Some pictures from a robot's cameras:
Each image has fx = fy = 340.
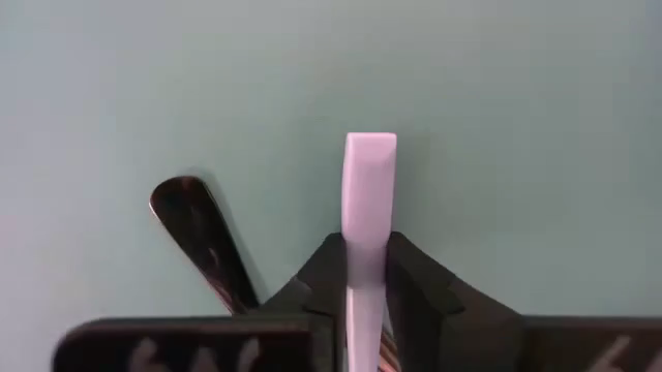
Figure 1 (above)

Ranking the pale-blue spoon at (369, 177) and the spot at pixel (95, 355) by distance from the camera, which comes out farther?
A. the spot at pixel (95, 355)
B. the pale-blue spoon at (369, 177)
B
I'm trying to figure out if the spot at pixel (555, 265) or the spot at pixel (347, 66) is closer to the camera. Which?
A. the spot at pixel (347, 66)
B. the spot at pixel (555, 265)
A
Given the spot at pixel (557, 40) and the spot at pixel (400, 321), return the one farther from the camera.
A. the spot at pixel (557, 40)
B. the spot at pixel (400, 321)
A
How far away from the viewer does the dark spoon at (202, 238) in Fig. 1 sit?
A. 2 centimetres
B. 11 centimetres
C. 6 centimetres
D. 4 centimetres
B
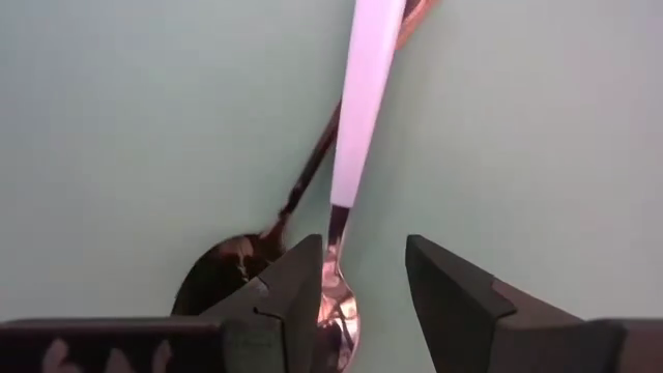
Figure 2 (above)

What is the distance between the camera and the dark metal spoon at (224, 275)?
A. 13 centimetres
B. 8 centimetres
A
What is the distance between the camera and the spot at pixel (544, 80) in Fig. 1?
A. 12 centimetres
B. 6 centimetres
A
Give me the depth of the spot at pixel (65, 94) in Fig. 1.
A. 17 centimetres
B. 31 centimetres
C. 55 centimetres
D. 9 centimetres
D
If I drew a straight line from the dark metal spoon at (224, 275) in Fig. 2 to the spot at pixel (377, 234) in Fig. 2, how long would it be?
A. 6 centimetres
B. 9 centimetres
A
